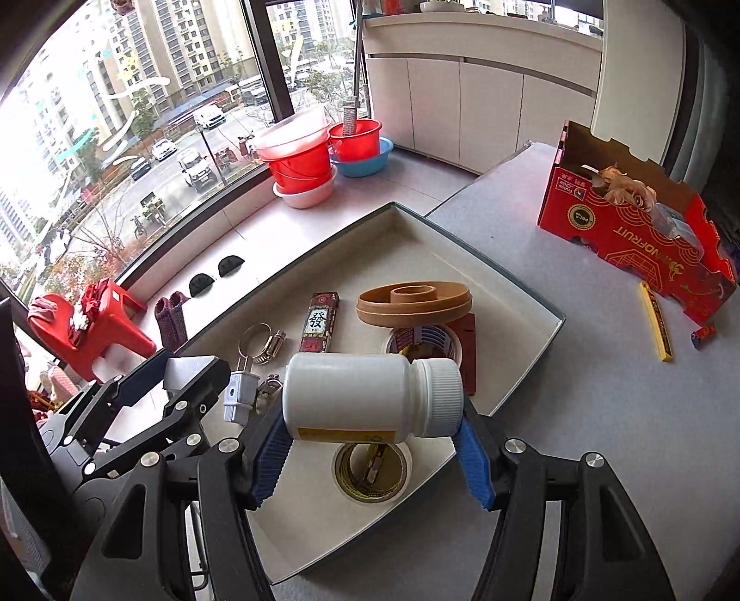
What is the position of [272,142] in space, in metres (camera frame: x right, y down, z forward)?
(-0.416, -0.716, 0.960)

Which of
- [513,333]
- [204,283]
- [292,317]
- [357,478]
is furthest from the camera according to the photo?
[204,283]

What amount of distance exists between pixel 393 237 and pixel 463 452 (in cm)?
24.9

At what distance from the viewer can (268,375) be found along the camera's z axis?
22.6 centimetres

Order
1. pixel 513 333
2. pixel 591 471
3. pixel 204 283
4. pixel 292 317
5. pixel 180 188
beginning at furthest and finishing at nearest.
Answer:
pixel 180 188 → pixel 204 283 → pixel 292 317 → pixel 513 333 → pixel 591 471

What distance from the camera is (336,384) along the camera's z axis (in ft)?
0.31

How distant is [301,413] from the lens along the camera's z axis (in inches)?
3.56

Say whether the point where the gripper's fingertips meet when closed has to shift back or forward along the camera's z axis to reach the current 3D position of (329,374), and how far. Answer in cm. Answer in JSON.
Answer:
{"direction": "back", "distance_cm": 3.4}

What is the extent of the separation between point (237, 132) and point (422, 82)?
0.94m

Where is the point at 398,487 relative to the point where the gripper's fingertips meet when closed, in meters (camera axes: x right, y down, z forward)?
(0.014, 0.063, 0.015)

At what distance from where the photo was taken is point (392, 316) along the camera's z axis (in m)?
0.17

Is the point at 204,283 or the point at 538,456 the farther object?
the point at 204,283

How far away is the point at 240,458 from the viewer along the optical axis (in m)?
0.07

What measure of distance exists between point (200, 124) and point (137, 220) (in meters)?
0.57

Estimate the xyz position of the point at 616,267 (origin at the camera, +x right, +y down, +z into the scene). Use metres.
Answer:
(0.294, -0.059, 0.248)

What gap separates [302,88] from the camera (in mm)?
1124

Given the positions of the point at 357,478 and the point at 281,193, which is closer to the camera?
the point at 357,478

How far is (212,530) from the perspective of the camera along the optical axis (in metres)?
0.04

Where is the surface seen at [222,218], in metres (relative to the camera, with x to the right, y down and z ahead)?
(-0.762, -0.496, 1.238)

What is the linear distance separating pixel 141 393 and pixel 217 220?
1.36m

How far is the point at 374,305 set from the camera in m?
0.18

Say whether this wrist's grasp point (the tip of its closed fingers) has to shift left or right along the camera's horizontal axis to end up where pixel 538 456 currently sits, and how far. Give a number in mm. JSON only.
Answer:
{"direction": "right", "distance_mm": 47}

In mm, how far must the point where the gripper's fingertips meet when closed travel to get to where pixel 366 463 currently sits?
81

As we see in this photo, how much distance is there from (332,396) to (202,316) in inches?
32.65

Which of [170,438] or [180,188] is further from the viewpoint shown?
[180,188]

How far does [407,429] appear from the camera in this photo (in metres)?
0.09

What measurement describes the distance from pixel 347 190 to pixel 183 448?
1.42 meters
